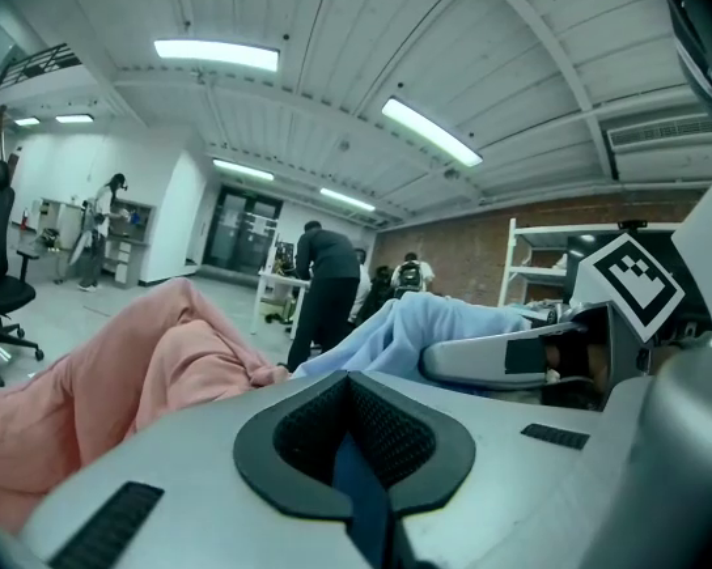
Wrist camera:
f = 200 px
Prompt: i need the depth for the point at (199, 166)
I need it in feet.
Response: 9.6

Prompt: In terms of distance to the camera, which is greater: the point at (181, 209) or the point at (317, 266)?
Response: point at (181, 209)

Prompt: what is distance between the point at (181, 209) and the point at (317, 266)
I need it in feet.
Response: 11.6

Prompt: Tell which is farther away: the point at (326, 118) or the point at (441, 228).
Response: point at (441, 228)

Prompt: If I drew a straight line from the point at (326, 118) to the point at (199, 166), how long would it be (feet)?
Response: 9.9

Prompt: Depth reading at the point at (373, 183) (feet)?
Response: 12.5

Prompt: Distance of the point at (176, 246) from the lens (feet)?
Response: 9.7

Prompt: What is the distance between the point at (373, 183) and the point at (441, 228), measured point to point (feet)?
Response: 5.5

